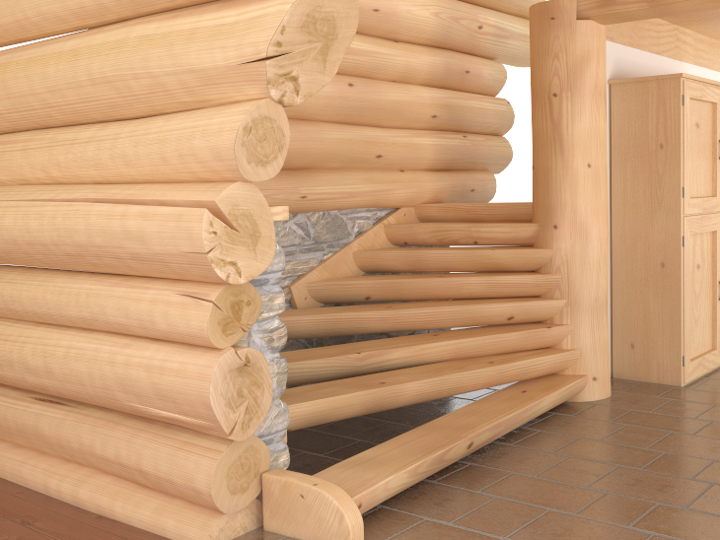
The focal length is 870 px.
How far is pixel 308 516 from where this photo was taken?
13.0 ft

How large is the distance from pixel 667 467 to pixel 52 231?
139 inches

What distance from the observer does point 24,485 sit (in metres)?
4.87

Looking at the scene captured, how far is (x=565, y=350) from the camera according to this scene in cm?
630

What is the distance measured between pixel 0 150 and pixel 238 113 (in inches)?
80.3

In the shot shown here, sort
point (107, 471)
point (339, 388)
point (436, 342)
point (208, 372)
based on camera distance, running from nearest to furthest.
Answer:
point (208, 372)
point (107, 471)
point (339, 388)
point (436, 342)

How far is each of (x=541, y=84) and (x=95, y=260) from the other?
352 cm

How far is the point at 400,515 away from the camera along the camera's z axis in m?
4.26

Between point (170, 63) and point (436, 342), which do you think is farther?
point (436, 342)

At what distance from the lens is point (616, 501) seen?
4.37 metres

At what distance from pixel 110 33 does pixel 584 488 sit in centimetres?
333

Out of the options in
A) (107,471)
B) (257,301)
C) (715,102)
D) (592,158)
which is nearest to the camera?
(257,301)

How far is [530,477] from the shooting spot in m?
4.76

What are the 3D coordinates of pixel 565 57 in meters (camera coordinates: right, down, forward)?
(1.48, -1.53, 6.20)

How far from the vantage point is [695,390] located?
6.59 meters

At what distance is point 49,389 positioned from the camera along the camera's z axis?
4.76m

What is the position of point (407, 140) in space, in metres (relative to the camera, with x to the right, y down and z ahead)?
(0.38, -1.02, 6.85)

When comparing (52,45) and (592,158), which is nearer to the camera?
(52,45)

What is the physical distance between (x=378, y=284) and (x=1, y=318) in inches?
96.8

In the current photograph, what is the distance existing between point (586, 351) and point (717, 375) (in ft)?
4.80

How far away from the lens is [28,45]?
4.89 metres

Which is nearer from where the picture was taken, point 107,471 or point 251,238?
point 251,238

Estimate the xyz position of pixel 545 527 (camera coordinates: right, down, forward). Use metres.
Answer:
(0.86, 1.19, 4.06)
